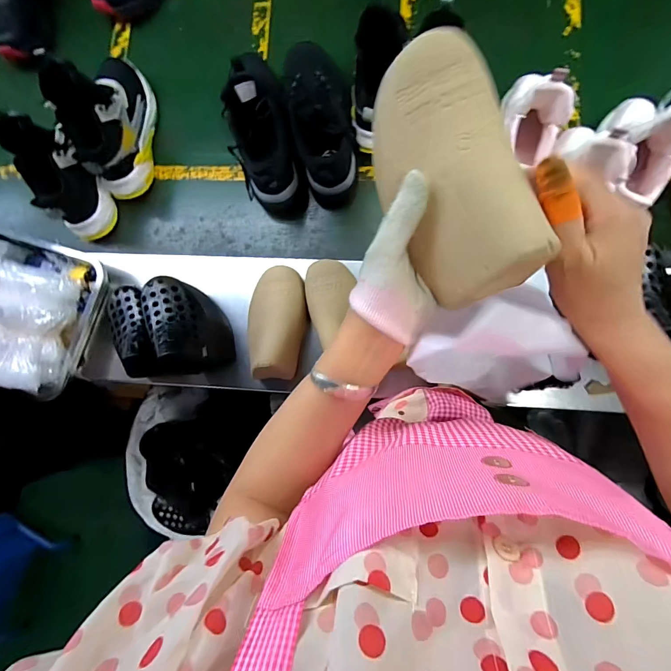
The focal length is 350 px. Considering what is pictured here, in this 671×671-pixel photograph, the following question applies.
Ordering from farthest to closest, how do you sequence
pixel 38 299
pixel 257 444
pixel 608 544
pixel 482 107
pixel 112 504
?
pixel 112 504 > pixel 38 299 > pixel 257 444 > pixel 482 107 > pixel 608 544

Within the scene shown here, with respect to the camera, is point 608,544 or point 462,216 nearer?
point 608,544

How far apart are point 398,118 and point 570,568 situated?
28.4 centimetres

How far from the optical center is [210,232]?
66.8 cm

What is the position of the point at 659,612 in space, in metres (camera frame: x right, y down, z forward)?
(0.128, 0.110, 0.138)

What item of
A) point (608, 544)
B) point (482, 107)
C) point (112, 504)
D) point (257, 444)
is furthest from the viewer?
point (112, 504)

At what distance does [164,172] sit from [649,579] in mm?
831

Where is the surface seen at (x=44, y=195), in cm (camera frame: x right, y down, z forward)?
(-47.7, -23.0, 58.2)

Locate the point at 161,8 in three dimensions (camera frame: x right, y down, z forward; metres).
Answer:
(-0.367, -0.694, 0.737)

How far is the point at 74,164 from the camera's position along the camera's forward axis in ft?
1.976

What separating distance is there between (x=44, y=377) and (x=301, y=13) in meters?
0.828

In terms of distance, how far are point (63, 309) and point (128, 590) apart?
55.4 centimetres

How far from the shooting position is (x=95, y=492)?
1.433m

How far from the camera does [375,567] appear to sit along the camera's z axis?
16.2cm

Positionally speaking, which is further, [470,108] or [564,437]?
[564,437]

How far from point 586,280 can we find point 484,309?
7.1 cm

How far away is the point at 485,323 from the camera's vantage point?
0.702 feet

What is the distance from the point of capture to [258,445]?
319 millimetres

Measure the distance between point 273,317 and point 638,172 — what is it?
2.148 feet

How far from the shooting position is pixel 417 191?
0.780 ft

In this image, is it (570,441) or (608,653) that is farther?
(570,441)

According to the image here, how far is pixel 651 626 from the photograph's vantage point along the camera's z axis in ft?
0.452

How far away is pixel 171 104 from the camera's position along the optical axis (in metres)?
0.698
